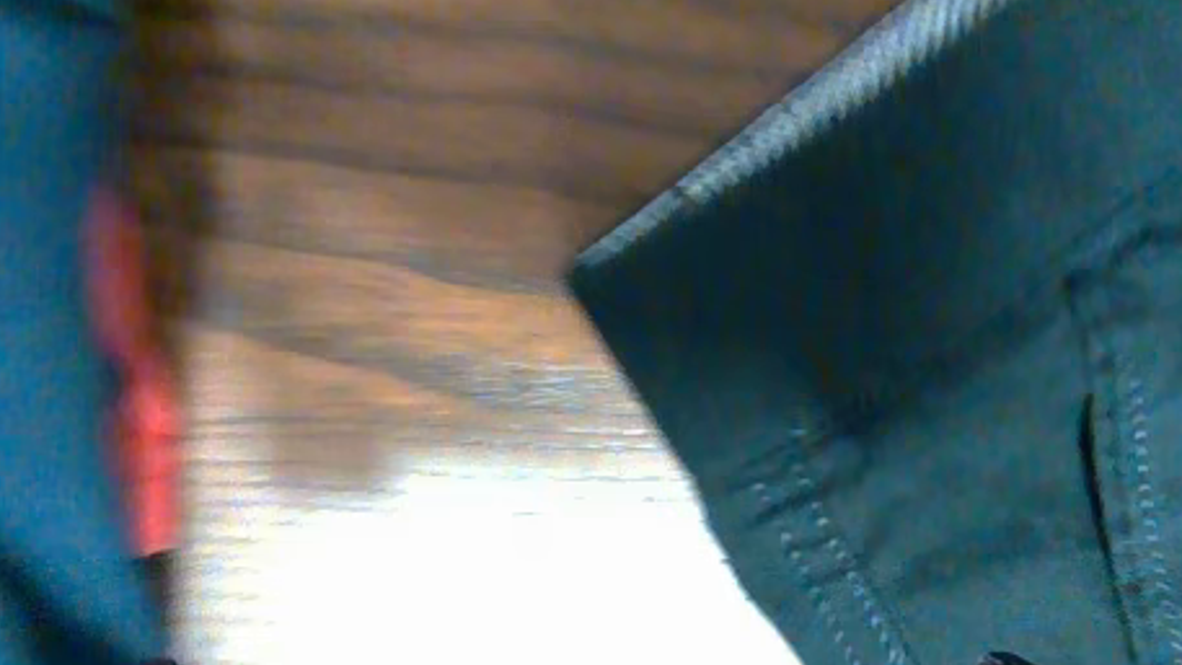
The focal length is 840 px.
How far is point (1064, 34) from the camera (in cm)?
13.3
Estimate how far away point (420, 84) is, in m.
0.137
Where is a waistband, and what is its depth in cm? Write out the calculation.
Location: (1087, 58)
Edges: (897, 10), (1078, 249)
Size in the image = √((1078 - 897)² + (249 - 10)²) = 300 px
Physical size ≈ 5.0 cm
Depth = focal length · physical size / size in the image = 840 · 5.0 / 300 = 14.0 cm
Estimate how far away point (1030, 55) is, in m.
0.134
